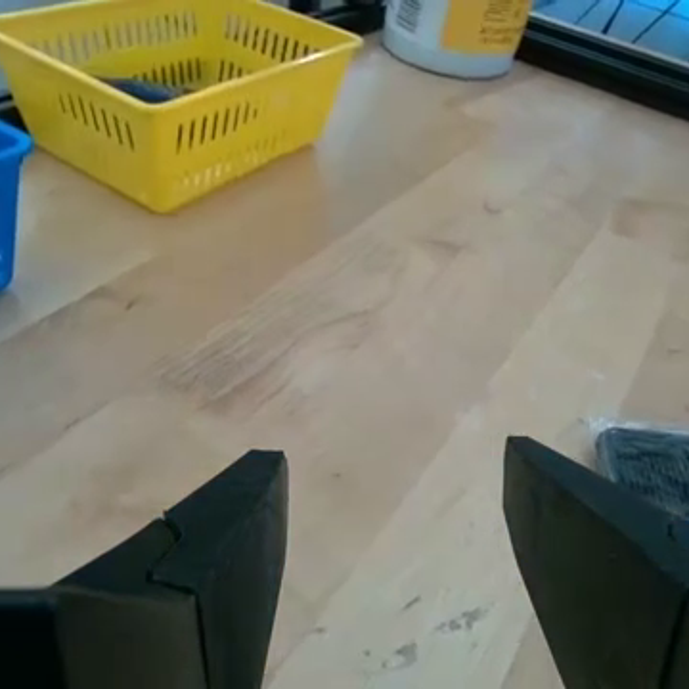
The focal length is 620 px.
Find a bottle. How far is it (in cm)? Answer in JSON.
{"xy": [454, 37], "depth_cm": 45.9}
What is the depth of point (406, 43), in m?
0.476
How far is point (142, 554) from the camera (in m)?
0.066
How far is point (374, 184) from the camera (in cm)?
33.4
